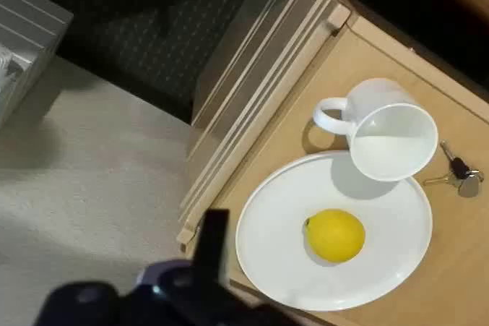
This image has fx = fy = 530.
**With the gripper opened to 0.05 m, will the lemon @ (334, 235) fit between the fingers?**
no

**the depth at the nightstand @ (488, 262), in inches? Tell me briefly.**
Seen from the camera, the nightstand @ (488, 262) lies at a depth of 30.8 in.

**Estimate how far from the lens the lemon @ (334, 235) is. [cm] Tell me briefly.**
Seen from the camera, the lemon @ (334, 235) lies at a depth of 66.1 cm.

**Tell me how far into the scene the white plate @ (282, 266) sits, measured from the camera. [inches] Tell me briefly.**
The range from the camera to the white plate @ (282, 266) is 29.4 in.

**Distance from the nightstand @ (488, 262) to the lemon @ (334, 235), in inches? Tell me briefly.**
Going straight from the lemon @ (334, 235) to the nightstand @ (488, 262) covers 10.8 in.

